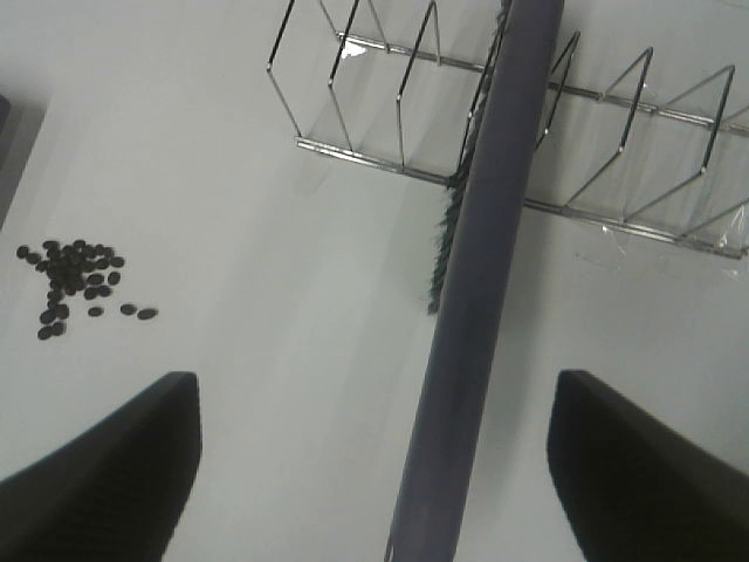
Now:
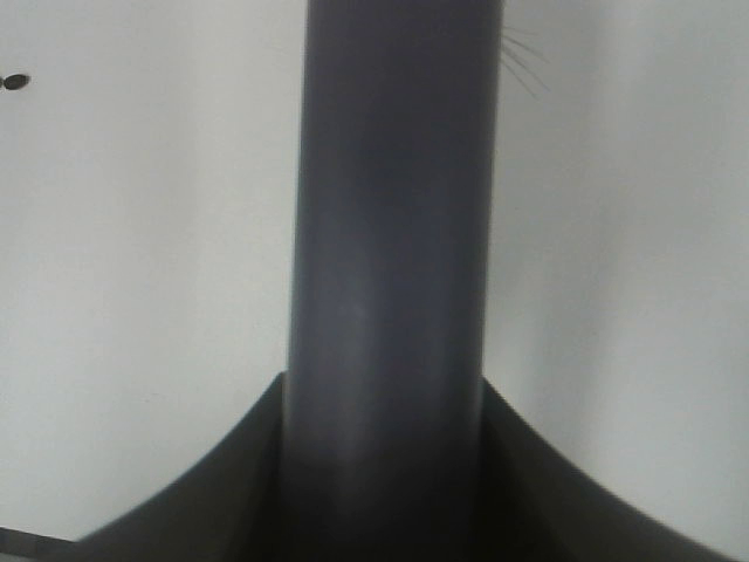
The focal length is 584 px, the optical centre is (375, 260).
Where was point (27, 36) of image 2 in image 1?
[165, 280]
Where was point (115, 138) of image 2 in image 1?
[215, 374]
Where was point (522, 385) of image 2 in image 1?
out of view
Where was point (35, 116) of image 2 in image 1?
[155, 342]
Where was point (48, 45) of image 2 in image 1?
[180, 290]
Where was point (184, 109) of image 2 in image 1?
[275, 363]
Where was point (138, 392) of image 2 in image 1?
out of view
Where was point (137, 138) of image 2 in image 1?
[232, 378]
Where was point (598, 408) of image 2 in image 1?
out of view
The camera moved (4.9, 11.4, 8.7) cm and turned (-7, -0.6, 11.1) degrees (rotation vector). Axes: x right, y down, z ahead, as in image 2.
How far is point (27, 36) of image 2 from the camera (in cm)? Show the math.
Same point in image 1: (165, 280)
Lens distortion: small
Without the rotation = (165, 280) rotated by (7, 0.6, -11.1) degrees = (173, 248)
Parallax in y = 248 - 36 = 212 px
Pixels from centre = 248 - 260 = -12 px
Depth = (focal length * move down - pixels from centre * move ahead) / parallax = (584 * 11.4 - (-12) * 8.7) / 212 = (6657.6 - (-104.4)) / 212 = 6762 / 212 = 31.9 cm
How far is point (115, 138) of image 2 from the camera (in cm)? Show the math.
Same point in image 1: (215, 374)
Lens distortion: small
Without the rotation = (215, 374) rotated by (7, 0.6, -11.1) degrees = (242, 329)
Parallax in y = 329 - 138 = 191 px
Pixels from centre = 329 - 260 = 69 px
Depth = (focal length * move down - pixels from centre * move ahead) / parallax = (584 * 11.4 - 69 * 8.7) / 191 = (6657.6 - 600.3) / 191 = 6057.3 / 191 = 31.7 cm
